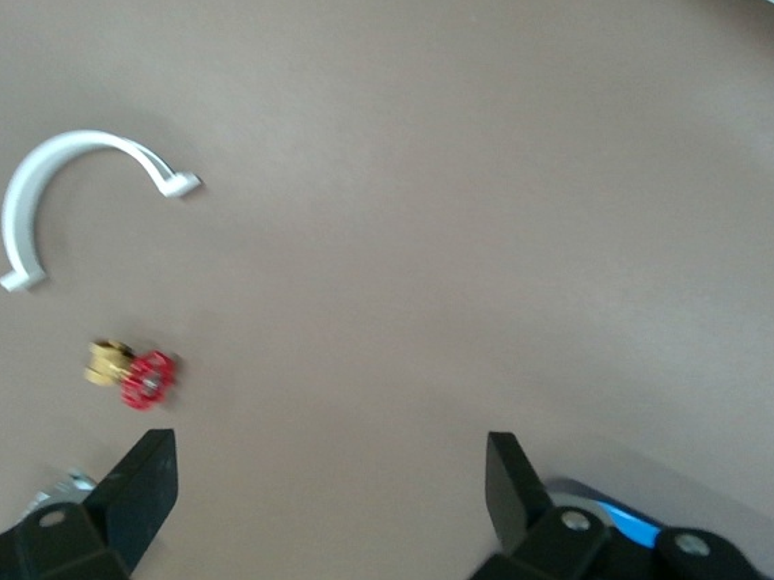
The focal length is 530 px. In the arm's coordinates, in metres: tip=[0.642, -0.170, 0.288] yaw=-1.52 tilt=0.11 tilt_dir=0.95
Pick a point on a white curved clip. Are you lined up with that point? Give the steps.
White curved clip: at (59, 150)
Where the gripper would land: (382, 325)
Error right in the image ≈ -0.284 m
Error up in the image ≈ 0.162 m
Image right, in the arm's axes = (cos(yaw), sin(yaw)) = (cos(-1.52), sin(-1.52)) = (0.051, -0.999)
Image up, in the arm's axes = (-sin(yaw), cos(yaw)) = (0.999, 0.051)
Move = error right × image right + error up × image up = -0.284 × (0.051, -0.999) + 0.162 × (0.999, 0.051) = (0.147, 0.292) m
Goal = tip + move = (0.642, -0.170) + (0.147, 0.292) = (0.789, 0.122) m
Distance to move = √(0.147² + 0.292²) = 0.327 m
Lined up (within 0.02 m)? 0.327 ≥ 0.02, so no
